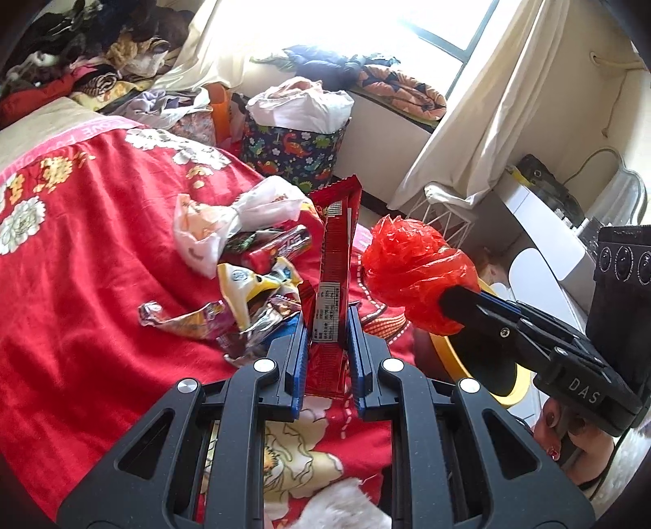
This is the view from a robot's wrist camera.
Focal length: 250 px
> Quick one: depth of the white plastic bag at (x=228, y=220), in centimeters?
Approximately 24 centimeters
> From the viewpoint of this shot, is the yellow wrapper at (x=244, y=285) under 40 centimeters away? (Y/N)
Y
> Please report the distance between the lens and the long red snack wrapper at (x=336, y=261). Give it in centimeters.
Approximately 11 centimeters
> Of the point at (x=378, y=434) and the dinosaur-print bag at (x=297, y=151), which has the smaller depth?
The point at (x=378, y=434)
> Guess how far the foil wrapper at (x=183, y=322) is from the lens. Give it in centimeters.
Approximately 17 centimeters
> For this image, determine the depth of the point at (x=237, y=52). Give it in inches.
Approximately 43 inches
